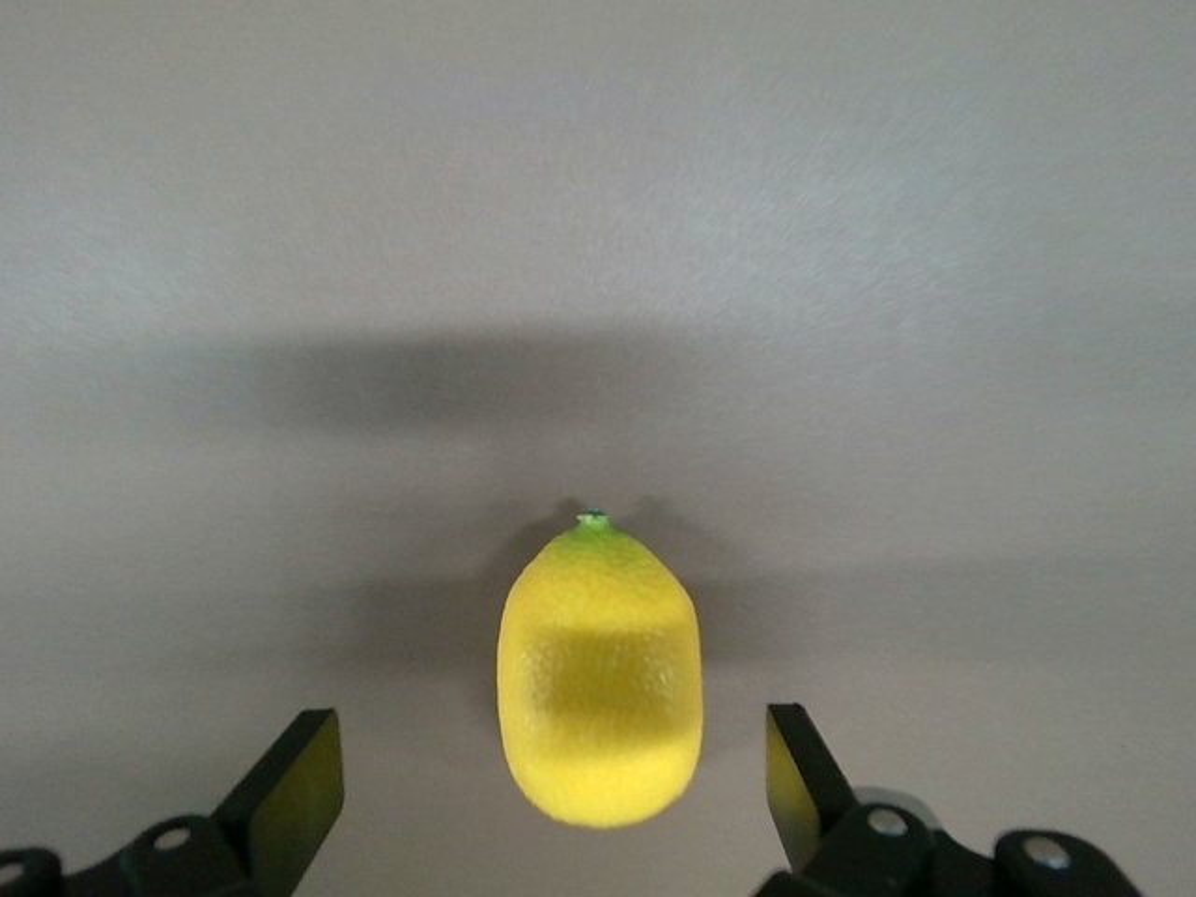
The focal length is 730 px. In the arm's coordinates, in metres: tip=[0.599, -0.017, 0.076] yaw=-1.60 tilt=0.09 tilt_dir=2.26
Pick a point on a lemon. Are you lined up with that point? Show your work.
Lemon: pixel (598, 673)
Spot straight below the gripper: (565, 668)
Error right in the image ≈ 0.008 m
Error up in the image ≈ -0.002 m
Image right, in the arm's axes = (cos(yaw), sin(yaw)) = (cos(-1.60), sin(-1.60)) = (-0.029, -1.000)
Image up, in the arm's axes = (-sin(yaw), cos(yaw)) = (1.000, -0.029)
Move = error right × image right + error up × image up = 0.008 × (-0.029, -1.000) + (-0.002) × (1.000, -0.029) = (-0.002, -0.008) m
Goal = tip + move = (0.599, -0.017) + (-0.002, -0.008) = (0.597, -0.025) m
Length of the move = √((-0.002)² + (-0.008)²) = 0.008 m
Lined up (within 0.02 m)? 0.008 < 0.02, so yes
